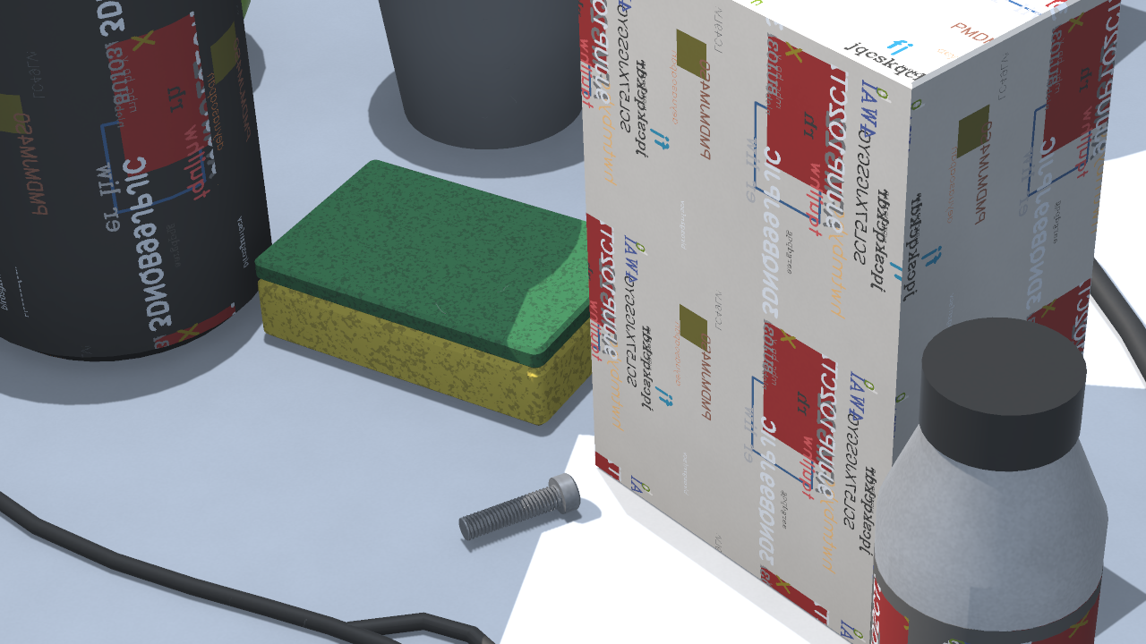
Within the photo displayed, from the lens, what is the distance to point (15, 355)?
2.187ft

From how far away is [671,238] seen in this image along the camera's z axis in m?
0.55

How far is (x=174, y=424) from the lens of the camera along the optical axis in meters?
0.64

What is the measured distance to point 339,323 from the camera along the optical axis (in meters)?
0.65

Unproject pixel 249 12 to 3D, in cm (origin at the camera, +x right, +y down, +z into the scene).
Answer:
(-10.5, -10.0, 81.4)

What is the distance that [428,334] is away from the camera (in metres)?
0.64

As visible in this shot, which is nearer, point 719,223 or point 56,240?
point 719,223

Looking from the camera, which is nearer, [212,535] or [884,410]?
[884,410]

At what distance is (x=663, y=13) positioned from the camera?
0.52m

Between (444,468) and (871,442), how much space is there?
134 mm

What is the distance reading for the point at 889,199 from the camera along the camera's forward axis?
0.49m

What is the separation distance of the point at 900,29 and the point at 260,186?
0.764 feet

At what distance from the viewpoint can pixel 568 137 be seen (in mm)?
746

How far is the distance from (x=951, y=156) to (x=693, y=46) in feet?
0.20

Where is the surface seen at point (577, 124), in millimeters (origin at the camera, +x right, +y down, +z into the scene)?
(1, -59, 751)

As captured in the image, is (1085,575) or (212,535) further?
(212,535)

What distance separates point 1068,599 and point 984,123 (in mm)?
95
